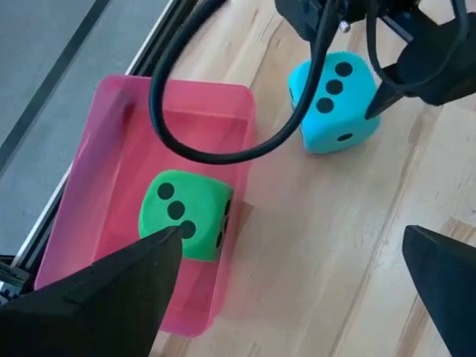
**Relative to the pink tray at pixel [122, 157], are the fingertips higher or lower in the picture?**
lower

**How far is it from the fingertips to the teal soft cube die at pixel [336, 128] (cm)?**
22.4cm

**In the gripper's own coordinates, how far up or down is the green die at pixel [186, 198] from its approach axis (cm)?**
down: 6.3cm

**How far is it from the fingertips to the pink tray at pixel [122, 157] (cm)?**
36.5cm

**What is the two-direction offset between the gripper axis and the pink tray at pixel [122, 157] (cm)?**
left: 19.6cm / down: 5.6cm

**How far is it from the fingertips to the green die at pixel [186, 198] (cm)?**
21.1cm

